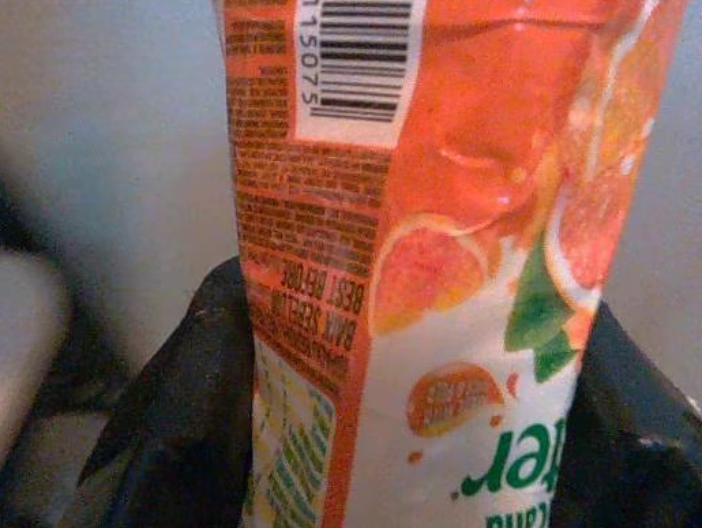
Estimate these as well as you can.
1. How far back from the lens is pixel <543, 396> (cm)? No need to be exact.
6 cm
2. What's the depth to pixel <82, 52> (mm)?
283 mm
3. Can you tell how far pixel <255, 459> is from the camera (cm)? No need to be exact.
7 cm
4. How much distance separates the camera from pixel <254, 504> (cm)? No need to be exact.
7 cm
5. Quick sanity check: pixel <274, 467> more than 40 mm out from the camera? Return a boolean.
true
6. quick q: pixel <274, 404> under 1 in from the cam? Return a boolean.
false
